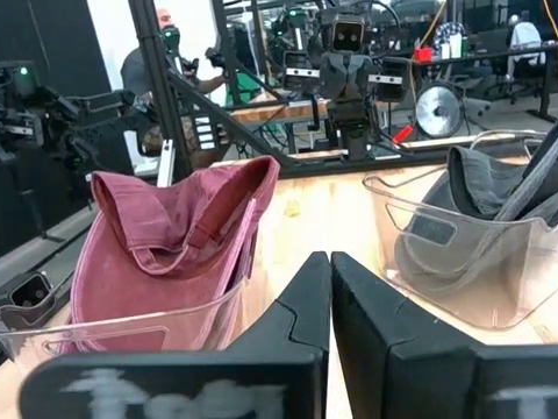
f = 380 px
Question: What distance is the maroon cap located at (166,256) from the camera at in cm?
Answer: 36.9

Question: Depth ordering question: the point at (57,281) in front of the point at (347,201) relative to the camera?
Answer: Yes

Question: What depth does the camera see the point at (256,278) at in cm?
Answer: 44.6

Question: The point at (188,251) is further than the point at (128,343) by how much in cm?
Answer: 5.3

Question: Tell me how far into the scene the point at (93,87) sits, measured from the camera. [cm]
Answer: 345.0

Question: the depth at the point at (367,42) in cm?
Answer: 55.8

